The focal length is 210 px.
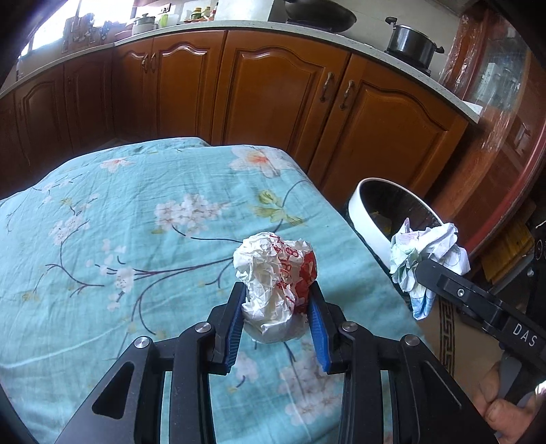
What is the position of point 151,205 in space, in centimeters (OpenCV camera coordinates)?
(-13.3, -3.0, 19.7)

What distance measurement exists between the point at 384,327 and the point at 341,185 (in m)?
0.705

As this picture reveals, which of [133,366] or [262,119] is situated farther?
[262,119]

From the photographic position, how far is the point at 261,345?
0.437 ft

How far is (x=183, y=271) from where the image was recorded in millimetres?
158

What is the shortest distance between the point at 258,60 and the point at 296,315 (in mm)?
808

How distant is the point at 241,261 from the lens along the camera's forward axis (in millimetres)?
106

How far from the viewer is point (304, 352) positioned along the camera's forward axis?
0.135m

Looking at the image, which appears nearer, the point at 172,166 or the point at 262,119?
the point at 172,166

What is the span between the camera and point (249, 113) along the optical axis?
724mm

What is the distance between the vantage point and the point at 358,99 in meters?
0.555

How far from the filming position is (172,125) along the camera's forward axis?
87.6 cm

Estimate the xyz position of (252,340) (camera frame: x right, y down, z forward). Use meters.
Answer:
(-0.016, 0.074, 0.134)

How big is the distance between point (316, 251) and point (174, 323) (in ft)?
0.465

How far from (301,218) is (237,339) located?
6.52 inches

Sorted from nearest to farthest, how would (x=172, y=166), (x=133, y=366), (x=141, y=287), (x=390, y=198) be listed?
(x=133, y=366) < (x=141, y=287) < (x=172, y=166) < (x=390, y=198)

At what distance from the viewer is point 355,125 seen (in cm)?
61.9
